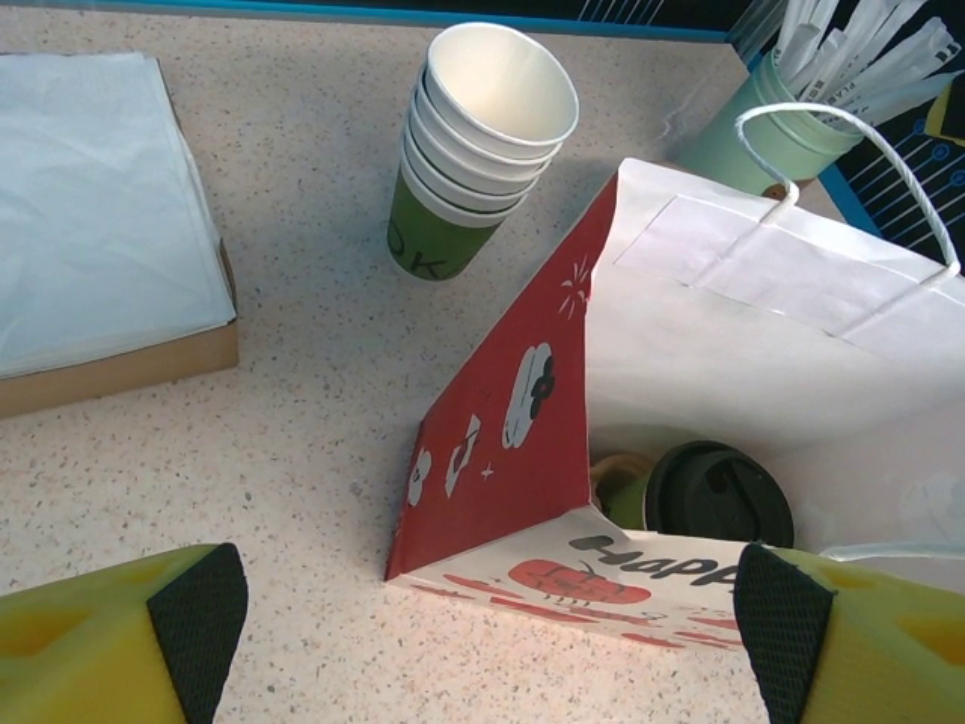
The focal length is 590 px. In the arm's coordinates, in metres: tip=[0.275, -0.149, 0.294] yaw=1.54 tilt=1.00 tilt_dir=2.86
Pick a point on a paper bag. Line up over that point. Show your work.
Paper bag: pixel (522, 438)
Spot straight below the gripper: (309, 637)
Offset right in the image ~ 0.040 m
Offset up in the image ~ 0.054 m
Image right, in the arm's axes = (cos(yaw), sin(yaw)) = (cos(1.54), sin(1.54)) = (0.031, 1.000)
Image up, in the arm's axes = (-sin(yaw), cos(yaw)) = (-1.000, 0.031)
Move = offset right * image right + offset up * image up = 0.040 * (0.031, 1.000) + 0.054 * (-1.000, 0.031) = (-0.053, 0.042) m
Target = tip + move = (0.275, -0.149) + (-0.053, 0.042) = (0.222, -0.107) m
Distance to move = sqrt((-0.053)**2 + 0.042**2) = 0.068 m
Lined up already (within 0.02 m)? 0.068 >= 0.02, so no
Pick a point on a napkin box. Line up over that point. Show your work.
Napkin box: pixel (89, 195)
Spot straight below the gripper: (309, 637)
Offset right in the image ~ -0.161 m
Offset up in the image ~ 0.221 m
Image right, in the arm's axes = (cos(yaw), sin(yaw)) = (cos(1.54), sin(1.54)) = (0.031, 1.000)
Image up, in the arm's axes = (-sin(yaw), cos(yaw)) = (-1.000, 0.031)
Move = offset right * image right + offset up * image up = -0.161 * (0.031, 1.000) + 0.221 * (-1.000, 0.031) = (-0.226, -0.154) m
Target = tip + move = (0.275, -0.149) + (-0.226, -0.154) = (0.049, -0.303) m
Distance to move = sqrt((-0.226)**2 + (-0.154)**2) = 0.273 m
Lined up already (within 0.02 m)? 0.273 >= 0.02, so no
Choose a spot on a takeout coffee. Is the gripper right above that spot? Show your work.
Takeout coffee: pixel (709, 495)
Spot straight below the gripper: (309, 637)
Offset right in the image ~ 0.183 m
Offset up in the image ~ 0.069 m
Image right, in the arm's axes = (cos(yaw), sin(yaw)) = (cos(1.54), sin(1.54)) = (0.031, 1.000)
Image up, in the arm's axes = (-sin(yaw), cos(yaw)) = (-1.000, 0.031)
Move = offset right * image right + offset up * image up = 0.183 * (0.031, 1.000) + 0.069 * (-1.000, 0.031) = (-0.063, 0.185) m
Target = tip + move = (0.275, -0.149) + (-0.063, 0.185) = (0.212, 0.036) m
Distance to move = sqrt((-0.063)**2 + 0.185**2) = 0.195 m
Lined up (within 0.02 m)? 0.195 >= 0.02, so no
